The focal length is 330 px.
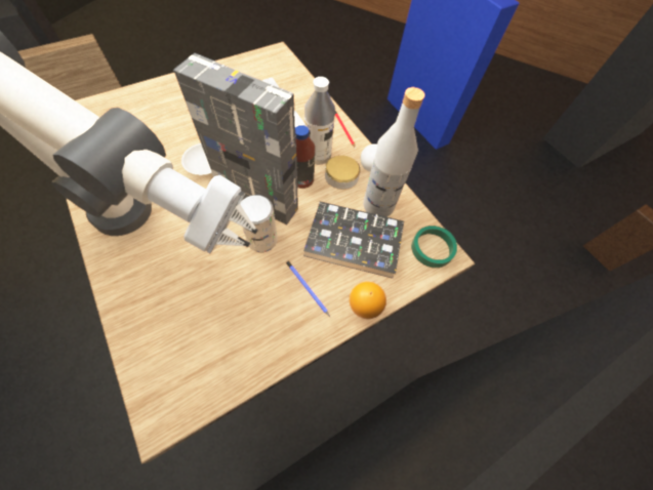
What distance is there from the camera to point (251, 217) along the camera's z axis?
2.012 ft

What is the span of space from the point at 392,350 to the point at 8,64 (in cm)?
139.4

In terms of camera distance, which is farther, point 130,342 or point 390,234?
point 390,234

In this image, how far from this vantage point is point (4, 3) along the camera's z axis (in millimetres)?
1465

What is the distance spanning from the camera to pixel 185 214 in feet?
1.564

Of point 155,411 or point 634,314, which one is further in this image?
point 155,411

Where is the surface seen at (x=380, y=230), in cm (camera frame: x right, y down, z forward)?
(11.9, -3.3, 73.0)

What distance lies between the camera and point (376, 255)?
69.9 centimetres

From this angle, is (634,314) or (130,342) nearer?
(634,314)

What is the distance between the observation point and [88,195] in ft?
1.978

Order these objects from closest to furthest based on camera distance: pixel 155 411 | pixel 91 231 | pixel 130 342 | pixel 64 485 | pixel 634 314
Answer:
pixel 634 314 < pixel 155 411 < pixel 130 342 < pixel 91 231 < pixel 64 485

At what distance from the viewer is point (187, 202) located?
470 mm

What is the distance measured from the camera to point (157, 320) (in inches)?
25.03

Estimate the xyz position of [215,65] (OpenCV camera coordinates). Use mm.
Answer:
(-175, -286, 527)

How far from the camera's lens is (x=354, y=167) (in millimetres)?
799

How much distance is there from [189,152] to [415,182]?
135.7 cm

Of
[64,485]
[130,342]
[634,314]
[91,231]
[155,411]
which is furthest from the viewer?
[64,485]

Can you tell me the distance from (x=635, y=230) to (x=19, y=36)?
9.467 ft

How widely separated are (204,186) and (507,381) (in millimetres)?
711

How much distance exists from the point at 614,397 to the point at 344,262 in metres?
0.500

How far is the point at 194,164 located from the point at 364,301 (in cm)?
53.8

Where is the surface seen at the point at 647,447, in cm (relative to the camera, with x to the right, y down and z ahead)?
(124.9, 78.7, 130.0)

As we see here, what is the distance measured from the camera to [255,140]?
1.833 ft
